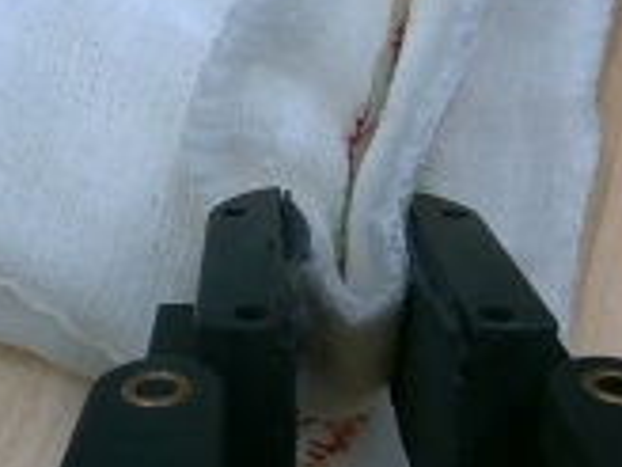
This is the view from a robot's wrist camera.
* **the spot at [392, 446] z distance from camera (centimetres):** 10.3
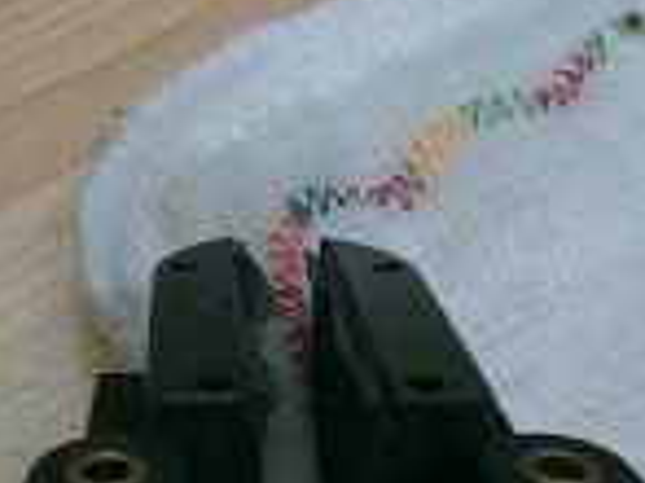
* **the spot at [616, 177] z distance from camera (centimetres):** 12.4
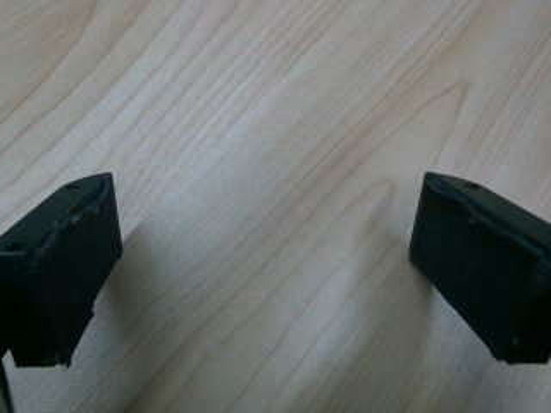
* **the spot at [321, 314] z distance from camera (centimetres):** 9.6
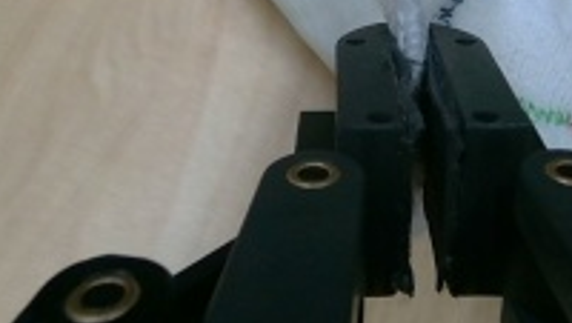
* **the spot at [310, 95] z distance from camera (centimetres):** 17.4
